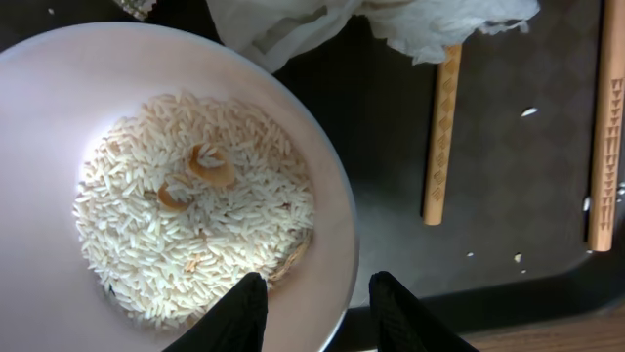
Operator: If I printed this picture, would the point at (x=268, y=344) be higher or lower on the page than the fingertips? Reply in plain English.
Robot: In the picture, the point at (x=268, y=344) appears lower than the fingertips.
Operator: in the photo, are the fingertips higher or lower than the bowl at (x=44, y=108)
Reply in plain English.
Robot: In the photo, the fingertips appear lower than the bowl at (x=44, y=108).
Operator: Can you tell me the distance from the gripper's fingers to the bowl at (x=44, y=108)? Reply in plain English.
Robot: The gap between the jaw tips and the bowl at (x=44, y=108) is about 9.7 cm.
